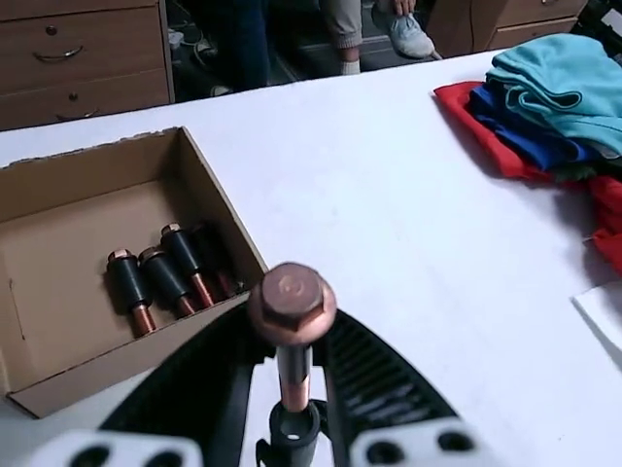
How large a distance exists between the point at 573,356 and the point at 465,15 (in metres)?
1.958

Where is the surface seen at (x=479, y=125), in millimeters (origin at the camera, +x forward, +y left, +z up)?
(457, -174, 111)

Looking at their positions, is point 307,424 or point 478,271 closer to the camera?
point 307,424

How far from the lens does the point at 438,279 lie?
1.190ft

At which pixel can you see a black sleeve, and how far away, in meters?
[295, 429], 0.155 meters

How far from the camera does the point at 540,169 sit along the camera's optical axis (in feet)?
1.385

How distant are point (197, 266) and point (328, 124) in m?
0.219

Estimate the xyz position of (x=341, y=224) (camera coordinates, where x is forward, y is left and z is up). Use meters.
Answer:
(0.381, -0.026, 0.008)

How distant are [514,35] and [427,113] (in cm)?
175.4

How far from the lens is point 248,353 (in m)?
0.107

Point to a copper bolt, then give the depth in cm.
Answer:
(292,303), 11.0 cm

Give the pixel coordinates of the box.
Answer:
(224, 209)

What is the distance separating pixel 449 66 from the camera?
549 millimetres

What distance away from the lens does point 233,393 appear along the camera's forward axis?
9.2 cm

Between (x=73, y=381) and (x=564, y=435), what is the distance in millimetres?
318

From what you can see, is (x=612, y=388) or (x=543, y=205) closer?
(x=612, y=388)

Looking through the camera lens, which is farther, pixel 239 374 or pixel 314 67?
pixel 314 67

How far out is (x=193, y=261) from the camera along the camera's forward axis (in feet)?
1.034

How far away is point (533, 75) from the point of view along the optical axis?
43.2 cm

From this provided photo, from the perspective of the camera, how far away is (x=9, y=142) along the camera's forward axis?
0.374m
